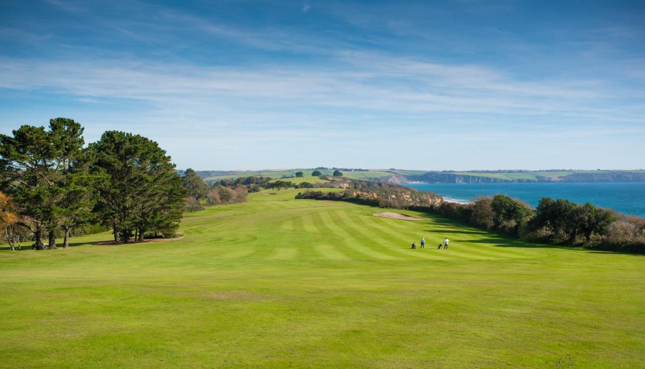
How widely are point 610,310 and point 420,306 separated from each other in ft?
23.7

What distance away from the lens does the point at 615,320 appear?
1324cm

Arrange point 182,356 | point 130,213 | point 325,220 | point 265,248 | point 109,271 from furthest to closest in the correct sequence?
point 325,220 > point 130,213 > point 265,248 > point 109,271 > point 182,356

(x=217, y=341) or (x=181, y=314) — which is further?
(x=181, y=314)

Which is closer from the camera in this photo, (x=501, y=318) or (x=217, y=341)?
(x=217, y=341)

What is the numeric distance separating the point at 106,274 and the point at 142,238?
32.5m

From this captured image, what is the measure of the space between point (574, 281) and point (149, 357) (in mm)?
21876

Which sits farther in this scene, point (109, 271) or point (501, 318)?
point (109, 271)

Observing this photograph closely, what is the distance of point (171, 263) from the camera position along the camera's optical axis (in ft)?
112

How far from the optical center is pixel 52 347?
10375 millimetres

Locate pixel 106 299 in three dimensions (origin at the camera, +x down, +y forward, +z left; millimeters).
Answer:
(4696, 15414, 8844)

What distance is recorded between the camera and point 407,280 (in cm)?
2191

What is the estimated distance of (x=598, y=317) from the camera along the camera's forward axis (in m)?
13.6

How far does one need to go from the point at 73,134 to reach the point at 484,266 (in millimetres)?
44045

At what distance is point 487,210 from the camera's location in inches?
2832

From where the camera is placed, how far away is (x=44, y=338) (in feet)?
35.9

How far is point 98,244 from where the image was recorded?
164 feet

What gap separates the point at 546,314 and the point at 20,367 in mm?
16466

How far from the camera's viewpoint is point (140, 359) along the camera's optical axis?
9797 millimetres

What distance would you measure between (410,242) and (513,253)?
1214cm

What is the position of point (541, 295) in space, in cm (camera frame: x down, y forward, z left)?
(500, 1694, -988)

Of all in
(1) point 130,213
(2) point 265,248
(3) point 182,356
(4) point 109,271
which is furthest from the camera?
(1) point 130,213

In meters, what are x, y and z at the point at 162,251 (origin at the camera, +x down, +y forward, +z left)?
(7.57, 42.38, 18.02)
